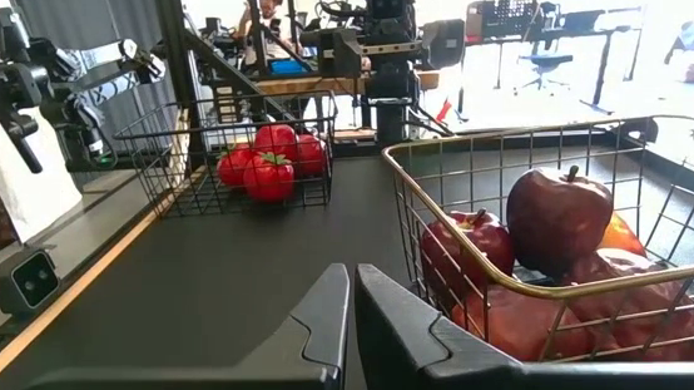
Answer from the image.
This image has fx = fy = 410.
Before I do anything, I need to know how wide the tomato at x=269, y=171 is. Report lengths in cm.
Approx. 7.0 centimeters.
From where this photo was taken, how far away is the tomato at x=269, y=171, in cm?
Approx. 55.7 centimeters.
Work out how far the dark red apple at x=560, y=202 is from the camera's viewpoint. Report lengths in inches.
Approx. 11.1 inches.
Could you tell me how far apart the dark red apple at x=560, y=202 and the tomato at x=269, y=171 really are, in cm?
Approx. 36.7 centimeters.
